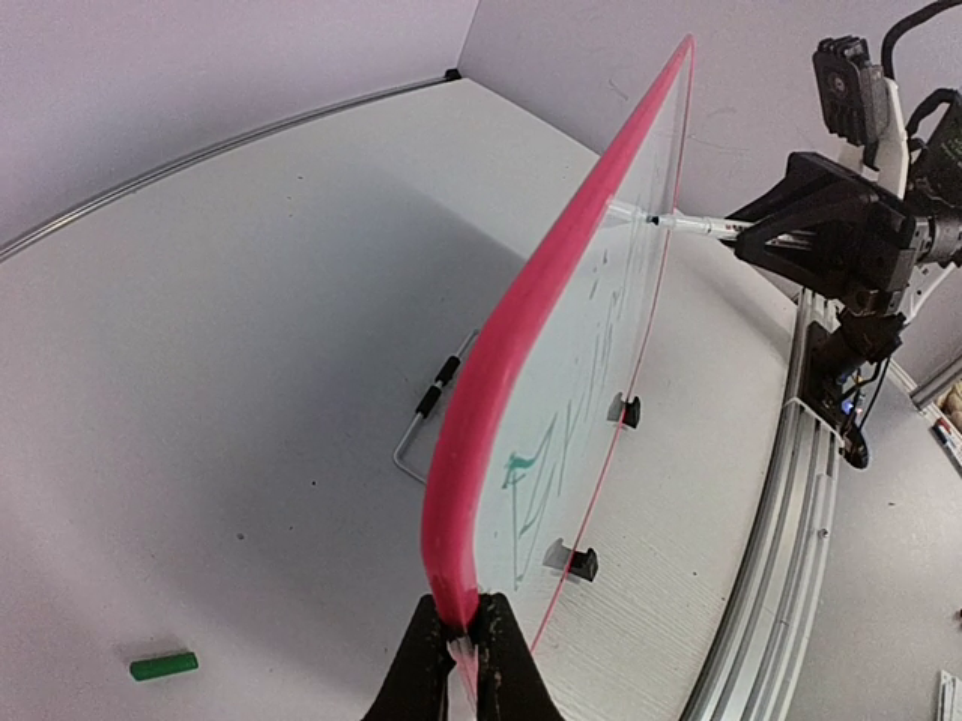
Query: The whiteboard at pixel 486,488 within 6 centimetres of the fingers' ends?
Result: yes
